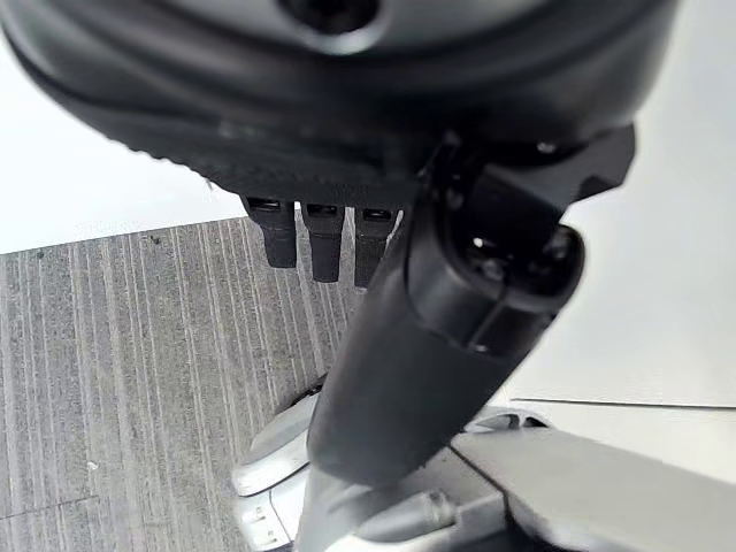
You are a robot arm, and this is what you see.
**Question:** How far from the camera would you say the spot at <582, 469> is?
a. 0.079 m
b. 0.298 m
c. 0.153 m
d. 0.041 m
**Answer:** a

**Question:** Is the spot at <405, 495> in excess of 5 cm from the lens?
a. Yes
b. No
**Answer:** a

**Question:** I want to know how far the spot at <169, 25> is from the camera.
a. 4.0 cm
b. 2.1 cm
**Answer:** a

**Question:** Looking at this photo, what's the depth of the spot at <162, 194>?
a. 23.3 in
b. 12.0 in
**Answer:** a

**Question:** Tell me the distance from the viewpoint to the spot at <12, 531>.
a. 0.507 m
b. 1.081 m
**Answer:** a

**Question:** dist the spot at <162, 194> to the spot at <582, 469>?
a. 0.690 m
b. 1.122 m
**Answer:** a

